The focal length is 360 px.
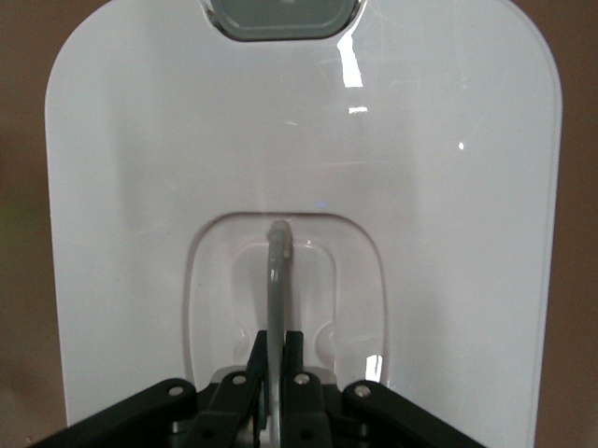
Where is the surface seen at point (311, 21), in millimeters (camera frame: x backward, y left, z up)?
(-144, -4, 83)

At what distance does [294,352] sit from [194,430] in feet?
0.190

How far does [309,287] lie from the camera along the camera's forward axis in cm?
16.3

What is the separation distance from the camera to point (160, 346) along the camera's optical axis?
6.90 inches

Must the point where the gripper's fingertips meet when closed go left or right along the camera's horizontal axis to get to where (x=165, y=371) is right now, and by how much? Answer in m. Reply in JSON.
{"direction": "left", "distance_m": 0.057}

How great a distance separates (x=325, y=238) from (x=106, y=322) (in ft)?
0.376

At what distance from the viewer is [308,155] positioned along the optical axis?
154 mm

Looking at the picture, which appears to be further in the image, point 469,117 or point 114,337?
point 114,337

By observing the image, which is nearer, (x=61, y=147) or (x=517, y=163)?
(x=517, y=163)

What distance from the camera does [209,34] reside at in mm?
150

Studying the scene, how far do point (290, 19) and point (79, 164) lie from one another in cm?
11.4

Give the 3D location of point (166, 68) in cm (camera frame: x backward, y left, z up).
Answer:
(-15.4, 5.8, 6.8)

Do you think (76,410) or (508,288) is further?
(76,410)

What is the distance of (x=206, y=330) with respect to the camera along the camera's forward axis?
0.174 metres

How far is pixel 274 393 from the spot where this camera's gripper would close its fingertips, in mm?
32

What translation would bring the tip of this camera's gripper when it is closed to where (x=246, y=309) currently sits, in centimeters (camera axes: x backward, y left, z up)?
(-0.5, 1.6, 2.4)

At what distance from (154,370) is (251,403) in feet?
0.303

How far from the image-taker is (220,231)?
0.165 m

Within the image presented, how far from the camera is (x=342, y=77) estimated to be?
148 millimetres

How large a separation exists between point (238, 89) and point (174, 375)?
0.139 m

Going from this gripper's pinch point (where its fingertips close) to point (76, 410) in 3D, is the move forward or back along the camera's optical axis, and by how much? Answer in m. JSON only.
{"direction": "forward", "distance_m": 0.022}

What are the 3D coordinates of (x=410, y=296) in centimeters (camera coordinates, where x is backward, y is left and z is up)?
(-15.8, -4.7, -3.0)

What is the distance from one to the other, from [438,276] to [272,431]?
0.091 meters

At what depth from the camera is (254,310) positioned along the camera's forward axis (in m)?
0.169

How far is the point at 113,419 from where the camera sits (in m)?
0.097
